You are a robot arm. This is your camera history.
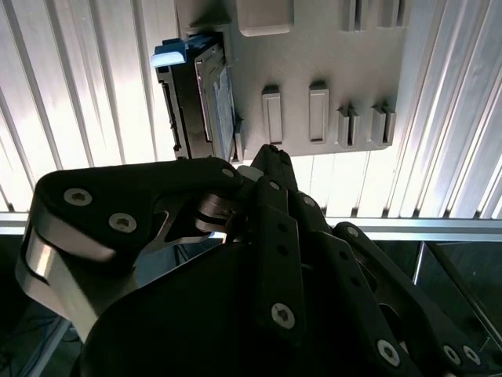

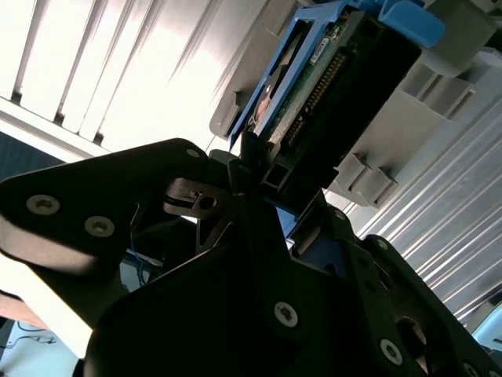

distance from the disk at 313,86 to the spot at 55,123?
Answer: 0.294m
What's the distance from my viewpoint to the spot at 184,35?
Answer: 0.270m
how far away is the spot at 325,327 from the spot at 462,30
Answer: 0.152m
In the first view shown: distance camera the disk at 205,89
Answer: 0.178m
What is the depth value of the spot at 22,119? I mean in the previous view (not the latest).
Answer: 0.336m
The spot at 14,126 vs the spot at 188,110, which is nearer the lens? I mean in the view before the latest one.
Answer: the spot at 188,110
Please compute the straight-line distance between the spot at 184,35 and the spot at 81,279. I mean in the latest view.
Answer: 0.254m
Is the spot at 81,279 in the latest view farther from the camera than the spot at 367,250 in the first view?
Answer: nope
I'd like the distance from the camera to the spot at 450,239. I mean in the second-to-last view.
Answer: 0.407m
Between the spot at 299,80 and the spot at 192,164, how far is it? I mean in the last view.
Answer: 0.063m
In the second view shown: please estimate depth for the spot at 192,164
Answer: 0.108m
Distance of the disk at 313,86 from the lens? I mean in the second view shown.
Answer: 0.110m
